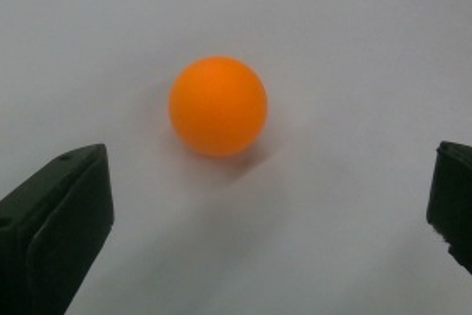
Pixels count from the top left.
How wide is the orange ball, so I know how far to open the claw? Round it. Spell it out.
four centimetres
